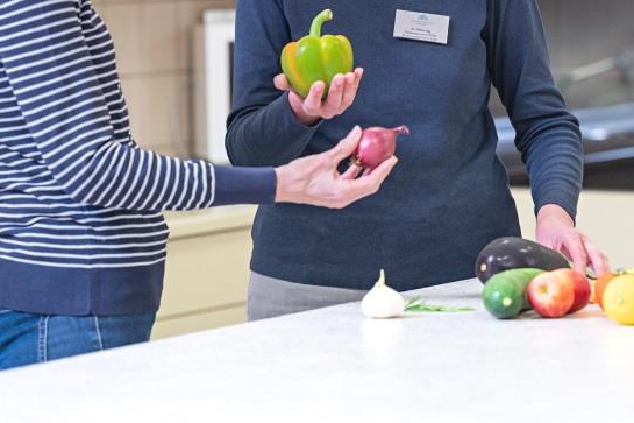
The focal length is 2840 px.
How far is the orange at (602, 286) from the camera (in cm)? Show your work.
Edges: (618, 272), (600, 308)
True span ~ 5.5 cm
Apparent span = sqrt((618 - 600)**2 + (308 - 272)**2) = 40 px
Distance from the camera = focal length * true span / apparent span = 2840 * 5.5 / 40 = 390.5 cm
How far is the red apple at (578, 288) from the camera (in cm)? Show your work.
Edges: (570, 269), (576, 312)
True span ~ 5.9 cm
Apparent span = sqrt((576 - 570)**2 + (312 - 269)**2) = 43 px
Distance from the camera = focal length * true span / apparent span = 2840 * 5.9 / 43 = 389.7 cm
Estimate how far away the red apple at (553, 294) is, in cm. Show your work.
Edges: (553, 270), (552, 318)
True span ~ 6.5 cm
Apparent span = sqrt((553 - 552)**2 + (318 - 270)**2) = 48 px
Distance from the camera = focal length * true span / apparent span = 2840 * 6.5 / 48 = 384.6 cm
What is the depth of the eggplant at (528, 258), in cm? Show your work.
Edges: (475, 273), (565, 257)
True span ~ 12.6 cm
Apparent span = sqrt((565 - 475)**2 + (273 - 257)**2) = 91 px
Distance from the camera = focal length * true span / apparent span = 2840 * 12.6 / 91 = 393.2 cm
